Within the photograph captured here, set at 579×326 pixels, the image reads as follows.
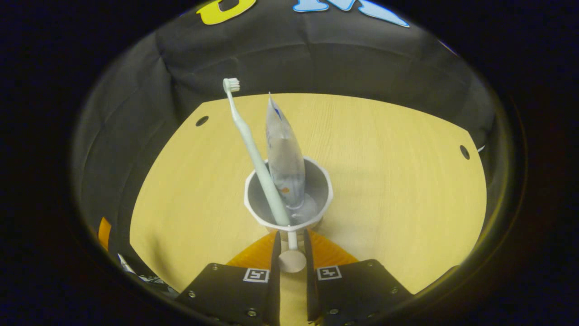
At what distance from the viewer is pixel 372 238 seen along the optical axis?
160 millimetres

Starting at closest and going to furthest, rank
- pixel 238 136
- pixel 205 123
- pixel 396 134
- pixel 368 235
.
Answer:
pixel 368 235, pixel 396 134, pixel 238 136, pixel 205 123

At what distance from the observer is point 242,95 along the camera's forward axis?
0.608 m

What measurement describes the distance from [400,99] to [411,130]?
21.3 centimetres

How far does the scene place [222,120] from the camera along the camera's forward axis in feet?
1.420

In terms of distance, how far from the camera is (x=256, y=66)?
1.464 feet

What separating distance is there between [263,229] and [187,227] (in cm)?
17.7

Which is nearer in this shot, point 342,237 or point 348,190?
point 342,237

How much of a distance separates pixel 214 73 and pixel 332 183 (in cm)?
76.6

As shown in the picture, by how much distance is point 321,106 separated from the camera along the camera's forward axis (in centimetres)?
37.1

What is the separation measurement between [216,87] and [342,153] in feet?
2.368

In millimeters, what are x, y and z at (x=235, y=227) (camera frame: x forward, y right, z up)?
(210, -91, -114)

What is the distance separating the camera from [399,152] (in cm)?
23.4

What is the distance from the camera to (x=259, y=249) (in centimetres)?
9.3

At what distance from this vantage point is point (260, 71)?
46.6 centimetres

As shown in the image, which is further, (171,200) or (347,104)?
(347,104)

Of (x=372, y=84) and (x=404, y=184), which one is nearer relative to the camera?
(x=404, y=184)

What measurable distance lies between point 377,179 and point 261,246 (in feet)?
0.696

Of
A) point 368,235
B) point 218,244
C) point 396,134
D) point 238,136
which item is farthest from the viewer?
point 238,136

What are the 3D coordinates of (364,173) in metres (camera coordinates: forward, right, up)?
(0.227, 0.127, -0.013)

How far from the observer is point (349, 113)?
330mm

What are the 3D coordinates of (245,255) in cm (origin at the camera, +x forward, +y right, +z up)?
(8.3, -3.2, -7.3)

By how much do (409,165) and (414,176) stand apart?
1.05 inches
